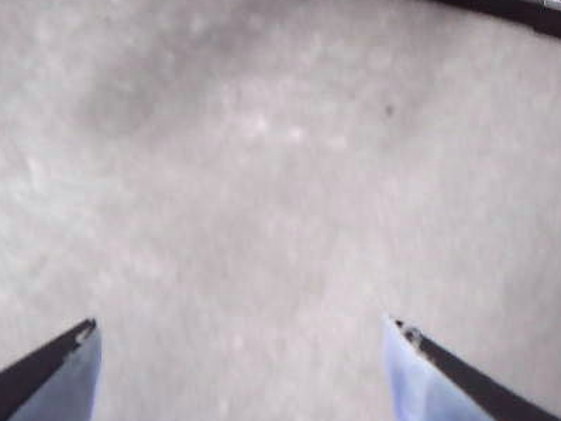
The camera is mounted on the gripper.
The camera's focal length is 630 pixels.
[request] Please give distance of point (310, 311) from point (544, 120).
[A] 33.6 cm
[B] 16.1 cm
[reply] [B]
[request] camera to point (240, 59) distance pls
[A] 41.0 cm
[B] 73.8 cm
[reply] [A]
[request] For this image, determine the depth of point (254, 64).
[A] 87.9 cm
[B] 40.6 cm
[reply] [B]
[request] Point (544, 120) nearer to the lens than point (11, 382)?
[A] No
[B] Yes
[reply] [A]
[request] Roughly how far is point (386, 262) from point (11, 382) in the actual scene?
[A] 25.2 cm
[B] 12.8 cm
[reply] [A]
